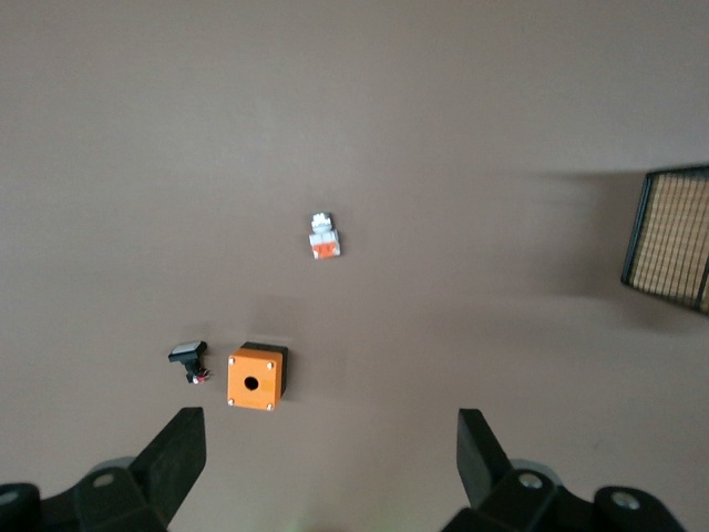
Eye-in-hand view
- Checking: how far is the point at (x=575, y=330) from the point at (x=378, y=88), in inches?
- 17.5 in.
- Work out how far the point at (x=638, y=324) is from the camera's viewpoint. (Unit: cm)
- 60.6 cm.
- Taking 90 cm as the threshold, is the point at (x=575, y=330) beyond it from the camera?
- No.
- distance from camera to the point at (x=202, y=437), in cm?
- 15.3 cm.
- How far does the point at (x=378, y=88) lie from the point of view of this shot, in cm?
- 59.3 cm.
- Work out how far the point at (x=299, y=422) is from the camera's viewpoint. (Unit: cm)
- 69.2 cm.
